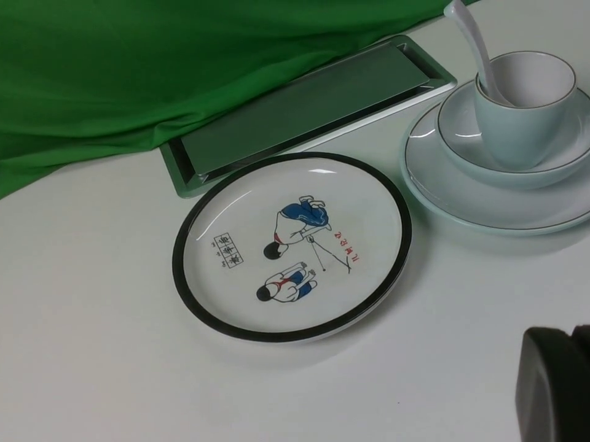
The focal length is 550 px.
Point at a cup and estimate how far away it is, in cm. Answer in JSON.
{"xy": [534, 75], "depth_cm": 44.0}
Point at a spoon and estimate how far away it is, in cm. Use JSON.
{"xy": [482, 57], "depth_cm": 41.2}
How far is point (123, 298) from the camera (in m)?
0.45
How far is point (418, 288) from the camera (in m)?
0.42
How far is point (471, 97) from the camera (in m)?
0.48
